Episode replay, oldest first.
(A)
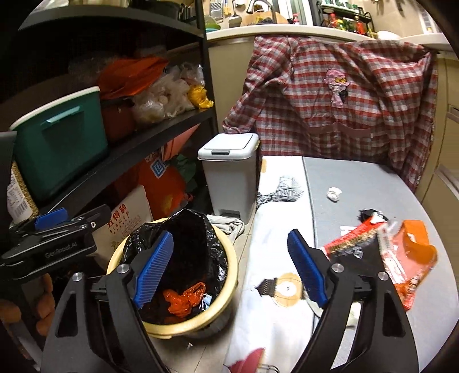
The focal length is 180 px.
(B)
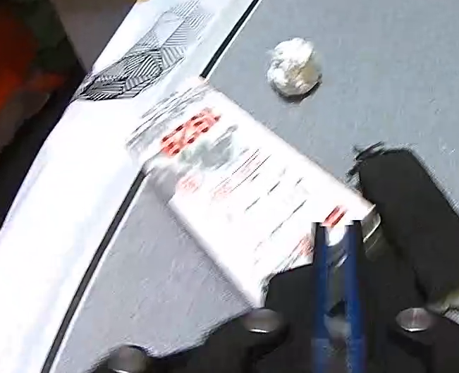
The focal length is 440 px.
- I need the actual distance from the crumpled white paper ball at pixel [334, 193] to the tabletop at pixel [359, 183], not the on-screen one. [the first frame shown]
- roughly 13.9 centimetres
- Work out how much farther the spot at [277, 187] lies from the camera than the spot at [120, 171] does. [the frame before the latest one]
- roughly 11.2 centimetres
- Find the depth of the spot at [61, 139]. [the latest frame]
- roughly 27.7 centimetres
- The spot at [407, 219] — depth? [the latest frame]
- roughly 14.4 centimetres
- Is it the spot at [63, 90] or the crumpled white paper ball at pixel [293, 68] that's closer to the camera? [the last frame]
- the crumpled white paper ball at pixel [293, 68]
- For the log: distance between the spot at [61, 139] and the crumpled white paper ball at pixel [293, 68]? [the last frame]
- roughly 16.0 centimetres
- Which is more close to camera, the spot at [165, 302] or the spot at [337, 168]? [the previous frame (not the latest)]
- the spot at [165, 302]
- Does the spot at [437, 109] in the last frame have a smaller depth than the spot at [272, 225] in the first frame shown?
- yes
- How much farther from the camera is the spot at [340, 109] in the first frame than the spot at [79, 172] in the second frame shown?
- 27.4 centimetres
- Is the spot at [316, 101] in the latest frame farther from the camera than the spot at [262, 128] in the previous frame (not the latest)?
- no
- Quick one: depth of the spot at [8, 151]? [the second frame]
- roughly 64.0 centimetres
